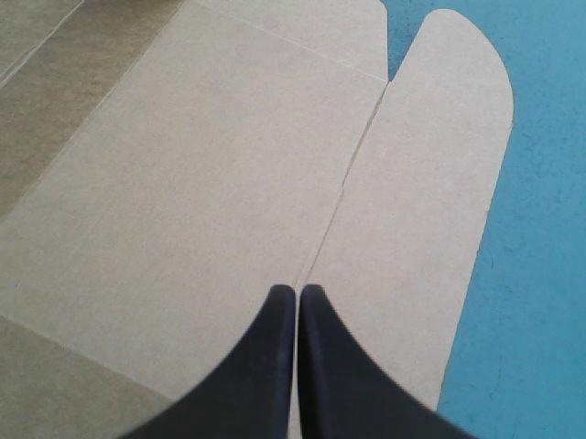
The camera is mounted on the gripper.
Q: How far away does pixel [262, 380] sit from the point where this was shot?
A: Roughly 3.0 in.
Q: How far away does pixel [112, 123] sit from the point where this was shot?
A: Roughly 13.1 in.
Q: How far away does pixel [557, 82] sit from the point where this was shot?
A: Roughly 14.9 in.
